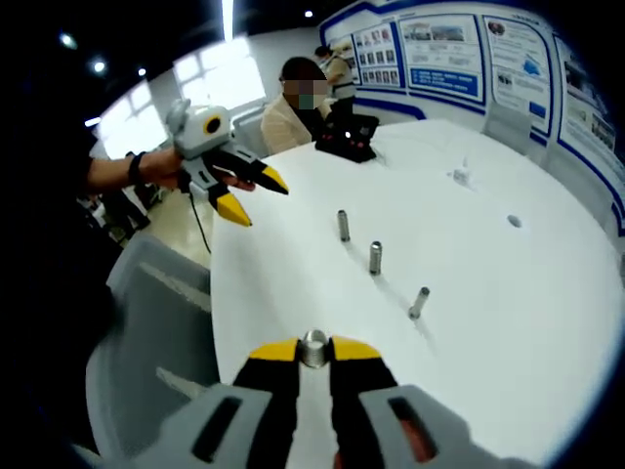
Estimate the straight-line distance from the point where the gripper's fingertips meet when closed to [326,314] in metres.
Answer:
0.132

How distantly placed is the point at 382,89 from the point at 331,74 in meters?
1.270

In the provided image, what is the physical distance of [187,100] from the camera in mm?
181

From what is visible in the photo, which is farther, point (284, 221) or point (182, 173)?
point (284, 221)

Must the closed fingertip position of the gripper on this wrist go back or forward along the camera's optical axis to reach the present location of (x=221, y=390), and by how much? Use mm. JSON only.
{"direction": "back", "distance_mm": 75}

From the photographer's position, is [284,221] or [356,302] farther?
[284,221]

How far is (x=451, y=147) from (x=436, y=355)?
2.230 ft

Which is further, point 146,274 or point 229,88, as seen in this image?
point 229,88

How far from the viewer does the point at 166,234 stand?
6.888 feet

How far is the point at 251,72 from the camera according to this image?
2.914m

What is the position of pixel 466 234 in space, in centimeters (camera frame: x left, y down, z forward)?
(-26.3, -1.2, 28.9)

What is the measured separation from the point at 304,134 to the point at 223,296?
2.704 feet

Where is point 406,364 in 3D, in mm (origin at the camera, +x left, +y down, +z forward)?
(-102, 138, 184)

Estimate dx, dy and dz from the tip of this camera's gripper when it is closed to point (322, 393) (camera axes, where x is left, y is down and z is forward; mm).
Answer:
(-4, 105, 56)

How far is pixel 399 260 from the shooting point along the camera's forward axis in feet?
0.945

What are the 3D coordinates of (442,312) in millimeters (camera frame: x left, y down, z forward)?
(-163, 90, 216)

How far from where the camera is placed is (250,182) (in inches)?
11.26

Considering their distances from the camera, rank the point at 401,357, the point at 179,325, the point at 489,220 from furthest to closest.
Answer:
the point at 489,220, the point at 179,325, the point at 401,357

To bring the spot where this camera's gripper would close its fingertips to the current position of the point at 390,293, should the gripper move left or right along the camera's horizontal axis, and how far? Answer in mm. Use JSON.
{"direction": "right", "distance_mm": 95}

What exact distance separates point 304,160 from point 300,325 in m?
0.519

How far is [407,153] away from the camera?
0.536 meters

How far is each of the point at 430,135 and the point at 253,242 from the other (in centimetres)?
76.0

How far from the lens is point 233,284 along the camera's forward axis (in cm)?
31.6

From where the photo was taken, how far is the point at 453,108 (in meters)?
1.534

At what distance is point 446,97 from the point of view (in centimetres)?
151.4

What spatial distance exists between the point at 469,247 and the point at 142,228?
3.760 m

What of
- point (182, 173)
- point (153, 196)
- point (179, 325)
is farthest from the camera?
point (153, 196)
